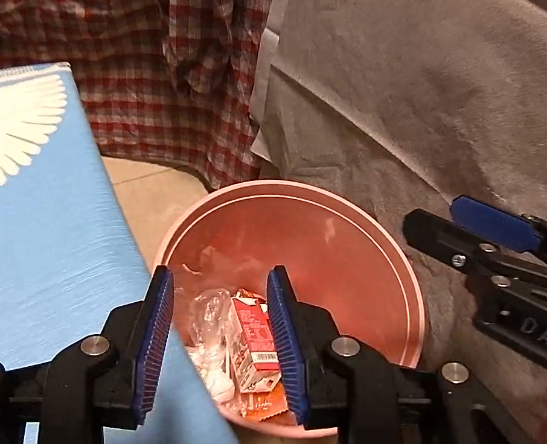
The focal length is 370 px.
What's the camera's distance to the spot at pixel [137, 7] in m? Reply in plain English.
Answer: In this image, the depth of the spot at pixel [137, 7] is roughly 0.463 metres.
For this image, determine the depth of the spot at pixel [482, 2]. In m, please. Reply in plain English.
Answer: The picture puts the spot at pixel [482, 2] at a depth of 0.216 metres.
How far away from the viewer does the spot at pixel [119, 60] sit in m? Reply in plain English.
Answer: The depth of the spot at pixel [119, 60] is 0.558 metres.
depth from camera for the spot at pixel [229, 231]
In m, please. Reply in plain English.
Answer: The spot at pixel [229, 231] lies at roughly 0.392 metres from the camera.
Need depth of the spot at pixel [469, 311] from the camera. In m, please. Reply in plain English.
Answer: The camera is separated from the spot at pixel [469, 311] by 0.320 metres.
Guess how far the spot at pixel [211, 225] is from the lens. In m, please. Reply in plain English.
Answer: From where the picture was taken, the spot at pixel [211, 225] is about 0.366 metres away.
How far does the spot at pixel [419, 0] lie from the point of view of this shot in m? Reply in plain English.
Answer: The picture puts the spot at pixel [419, 0] at a depth of 0.260 metres.
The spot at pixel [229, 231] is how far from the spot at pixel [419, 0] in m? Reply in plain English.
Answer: The spot at pixel [419, 0] and the spot at pixel [229, 231] sit about 0.294 metres from each other.
